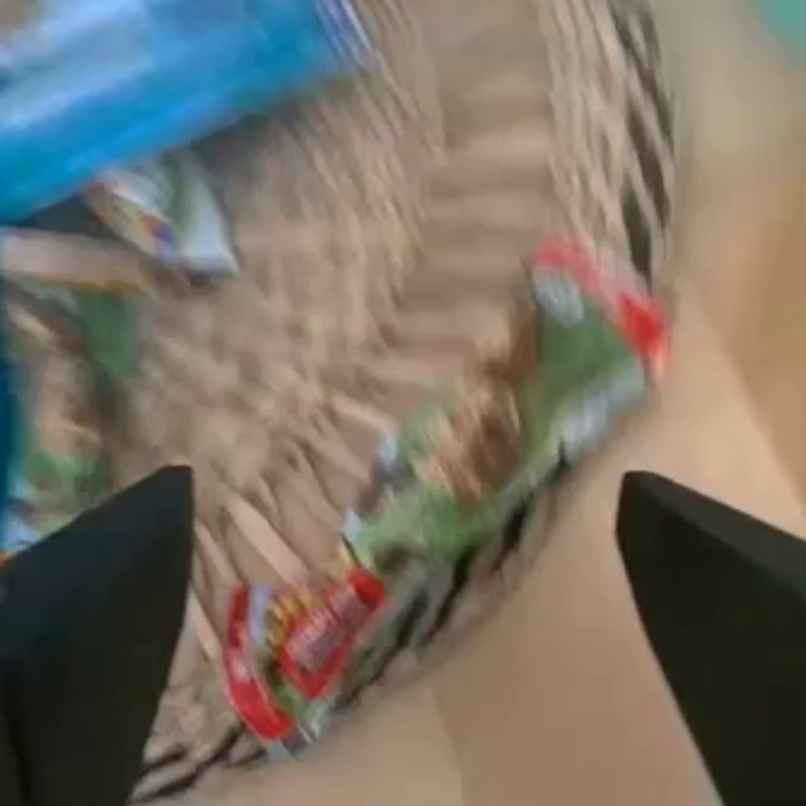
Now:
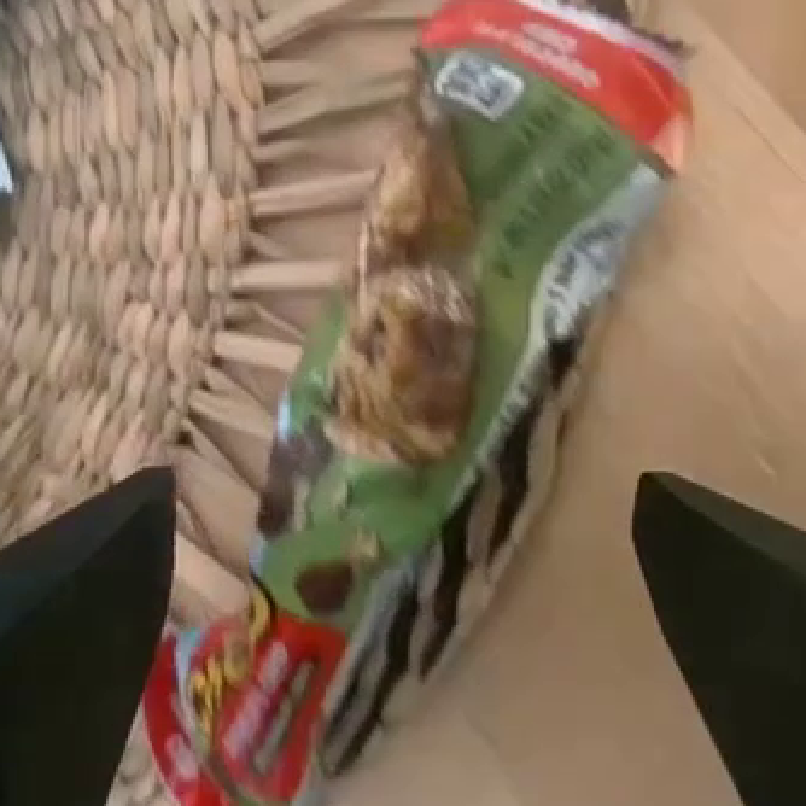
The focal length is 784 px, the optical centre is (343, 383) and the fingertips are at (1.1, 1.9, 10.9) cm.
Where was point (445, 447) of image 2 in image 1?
[485, 496]
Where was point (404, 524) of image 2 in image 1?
[447, 535]
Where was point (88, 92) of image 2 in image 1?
[297, 222]
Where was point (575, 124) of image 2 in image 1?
[607, 335]
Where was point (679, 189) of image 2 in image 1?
[655, 390]
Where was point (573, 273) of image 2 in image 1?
[583, 418]
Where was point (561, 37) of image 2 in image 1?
[615, 284]
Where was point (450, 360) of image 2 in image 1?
[505, 443]
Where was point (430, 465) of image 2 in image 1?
[472, 504]
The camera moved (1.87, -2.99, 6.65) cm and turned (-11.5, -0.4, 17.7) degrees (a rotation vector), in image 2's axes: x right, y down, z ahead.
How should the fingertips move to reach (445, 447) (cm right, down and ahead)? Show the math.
Same point in image 1: (485, 496)
Lens distortion: small
Corrected for the turn = (485, 496) rotated by (11.5, 0.4, -17.7) degrees = (494, 291)
Parallax in y = 291 - 447 = -156 px
Pixels from centre = 291 - 383 = -92 px
Depth = (focal length * move down - pixels from centre * move ahead) / parallax = (784 * (-2.99) - (-92) * 6.65) / (-156) = (-2344.16 - (-611.8)) / (-156) = -1732.36 / (-156) = 11.1 cm
Right of the camera = (x - centre x) * depth / focal length = (445 - 343) * 11.1 / 784 = 1.4 cm
Down from the camera = (y - centre y) * depth / focal length = (447 - 383) * 11.1 / 784 = 0.9 cm
From the fingertips = (right, down, depth) - fingertips = (1.4, 0.9, 11.1) - (1.1, 1.9, 10.9) = (0.3, -1.0, 0.2) cm
Is that point where the fingertips would close? maybe
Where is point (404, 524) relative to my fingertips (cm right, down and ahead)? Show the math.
Same point in image 1: (447, 535)
Lens distortion: small
Corrected for the turn = (447, 535) rotated by (11.5, 0.4, -17.7) degrees = (468, 339)
Parallax in y = 339 - 524 = -185 px
Pixels from centre = 339 - 383 = -44 px
Depth = (focal length * move down - pixels from centre * move ahead) / parallax = (784 * (-2.99) - (-44) * 6.65) / (-185) = (-2344.16 - (-292.6)) / (-185) = -2051.56 / (-185) = 11.1 cm
Right of the camera = (x - centre x) * depth / focal length = (404 - 343) * 11.1 / 784 = 0.9 cm
Down from the camera = (y - centre y) * depth / focal length = (524 - 383) * 11.1 / 784 = 2.0 cm
From the fingertips = (right, down, depth) - fingertips = (0.9, 2.0, 11.1) - (1.1, 1.9, 10.9) = (-0.2, 0.1, 0.2) cm
Is that point where the fingertips would close? yes
